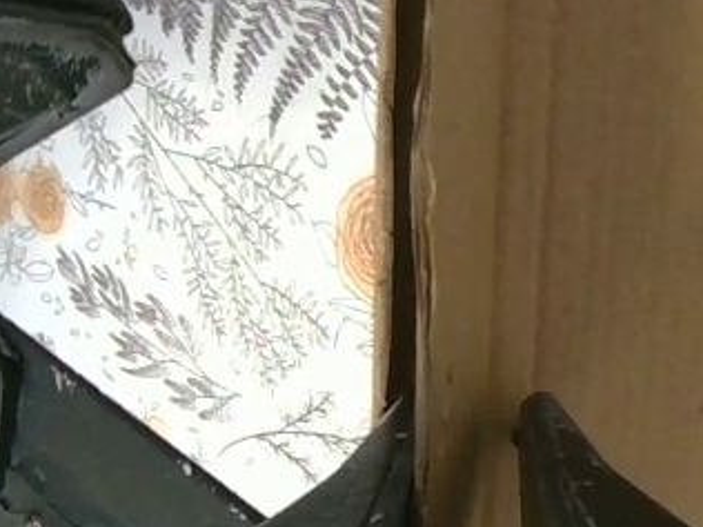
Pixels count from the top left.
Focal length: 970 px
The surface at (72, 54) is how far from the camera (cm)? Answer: 18.1 centimeters.
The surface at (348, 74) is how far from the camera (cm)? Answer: 28.8 centimeters.
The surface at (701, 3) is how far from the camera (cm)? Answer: 15.9 centimeters.
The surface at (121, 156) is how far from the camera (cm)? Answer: 36.5 centimeters.
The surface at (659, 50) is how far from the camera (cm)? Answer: 15.8 centimeters.
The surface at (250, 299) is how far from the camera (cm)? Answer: 32.9 centimeters.
